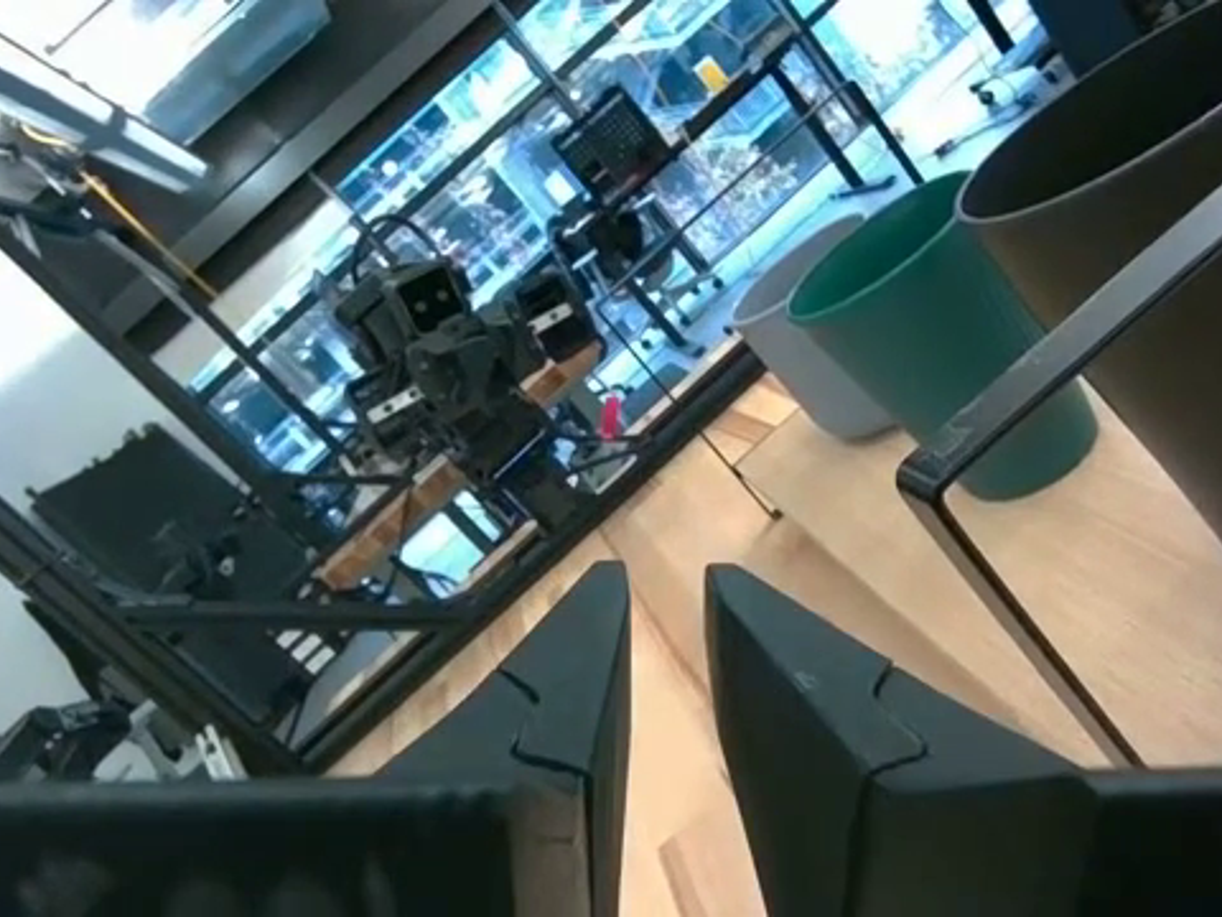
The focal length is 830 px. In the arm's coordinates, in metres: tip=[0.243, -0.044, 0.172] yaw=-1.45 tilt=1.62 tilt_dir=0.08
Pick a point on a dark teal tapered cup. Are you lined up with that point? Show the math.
Dark teal tapered cup: pixel (907, 306)
Where the gripper would land, going straight down: below the picture
Gap right in the picture ≈ 0.078 m
Gap up in the picture ≈ 0.171 m
Picture right, in the arm's axes = (cos(yaw), sin(yaw)) = (cos(-1.45), sin(-1.45)) = (0.121, -0.993)
Picture up, in the arm's axes = (-sin(yaw), cos(yaw)) = (0.993, 0.121)
Move = gap right × picture right + gap up × picture up = 0.078 × (0.121, -0.993) + 0.171 × (0.993, 0.121) = (0.179, -0.057) m
Target = tip + move = (0.243, -0.044) + (0.179, -0.057) = (0.422, -0.101) m
Length of the move = √(0.179² + (-0.057)²) = 0.188 m
Lined up (within 0.02 m)? 0.188 ≥ 0.02, so no
